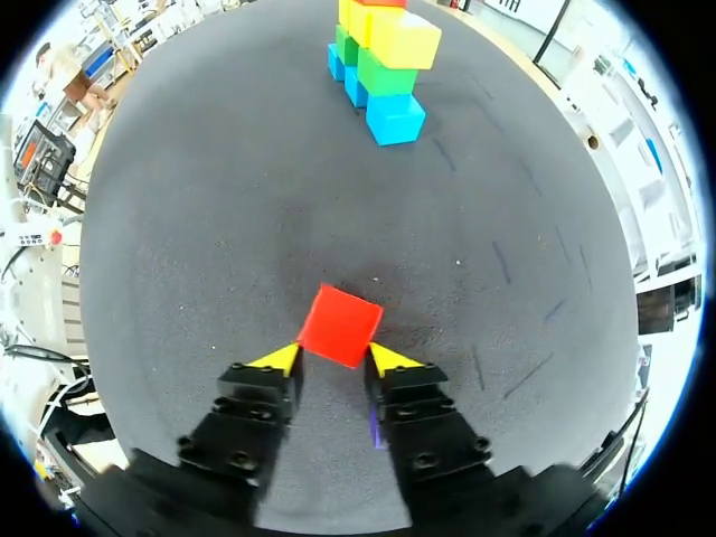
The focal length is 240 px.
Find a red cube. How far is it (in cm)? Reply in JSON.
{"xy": [341, 321], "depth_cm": 9.6}
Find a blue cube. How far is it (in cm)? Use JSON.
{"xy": [396, 116], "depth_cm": 12.8}
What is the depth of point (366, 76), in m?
0.119
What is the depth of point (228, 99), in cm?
17.1
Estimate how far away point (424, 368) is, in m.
0.078
